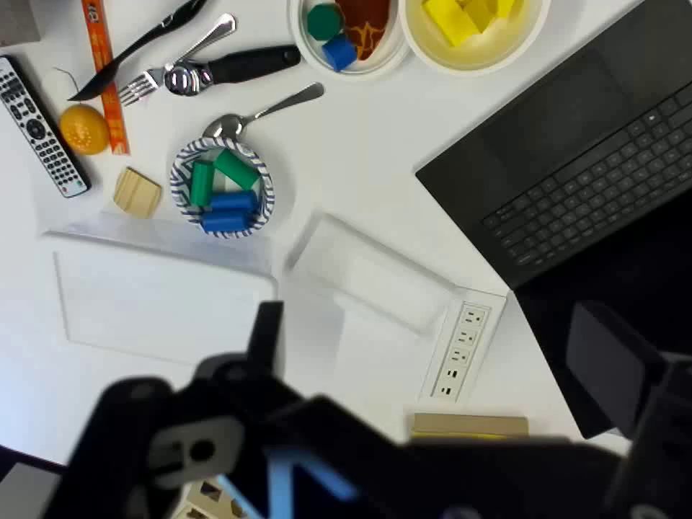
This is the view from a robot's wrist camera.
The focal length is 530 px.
Which one is more distant from the lens: the point at x=388, y=347 or the point at x=244, y=208?
Answer: the point at x=388, y=347
is the camera less than 100 centimeters away from the point at x=429, y=101
Answer yes or no.
Answer: yes
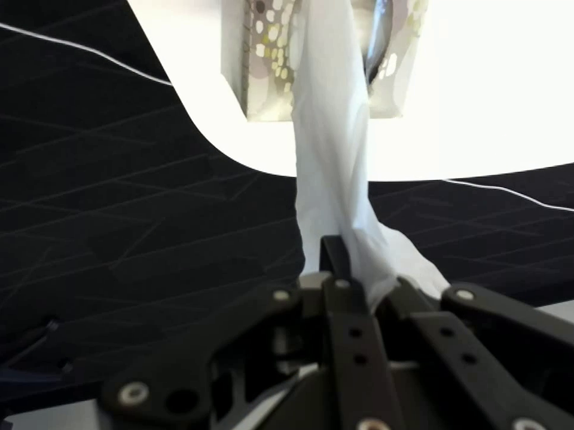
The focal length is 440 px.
Which one is more distant from the lens: the point at x=69, y=55 or the point at x=45, y=232?
Answer: the point at x=45, y=232
is the camera less than 60 centimeters away from the point at x=103, y=126
Answer yes or no.
Answer: no
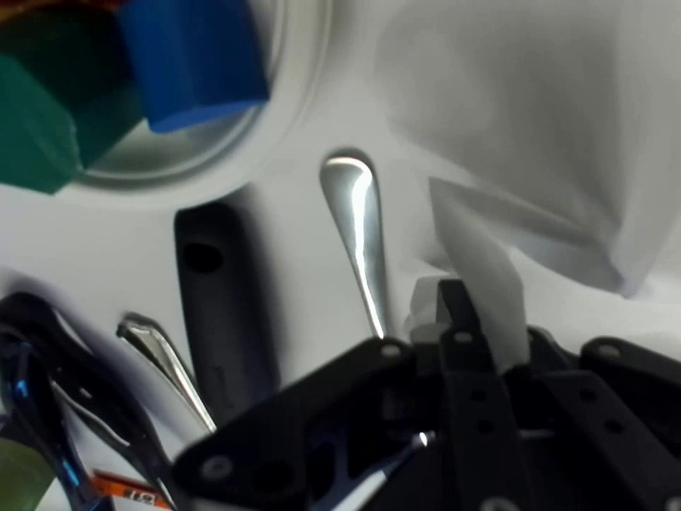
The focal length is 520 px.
Which one is more distant from the lens: the point at x=21, y=421 or the point at x=106, y=315?
Answer: the point at x=21, y=421
is the camera less than 10 centimeters away from the point at x=6, y=438
Answer yes or no.
Answer: no
